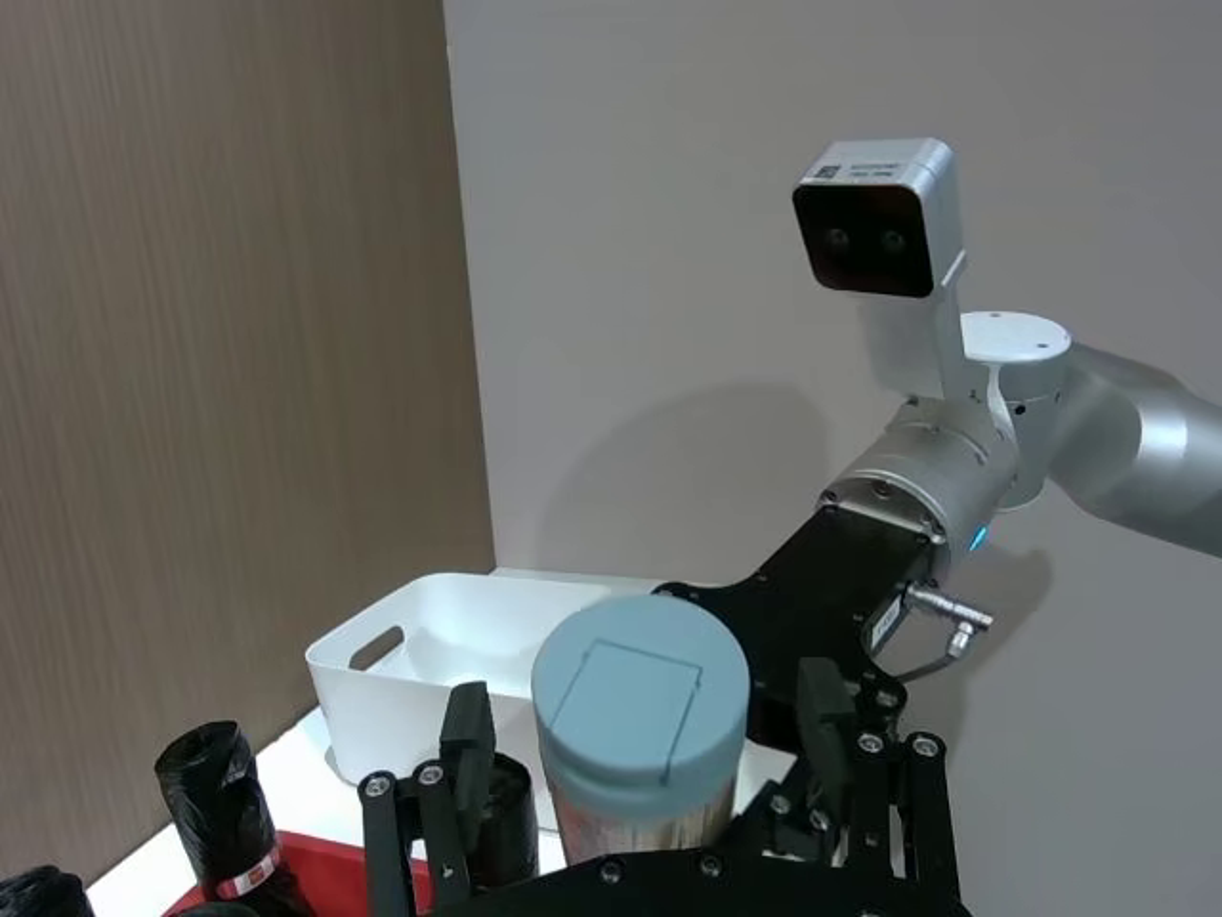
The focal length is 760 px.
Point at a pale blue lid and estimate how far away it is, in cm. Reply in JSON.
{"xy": [638, 679], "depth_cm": 16.1}
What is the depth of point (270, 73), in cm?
66.0
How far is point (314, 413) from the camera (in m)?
0.720
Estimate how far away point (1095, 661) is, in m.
0.843
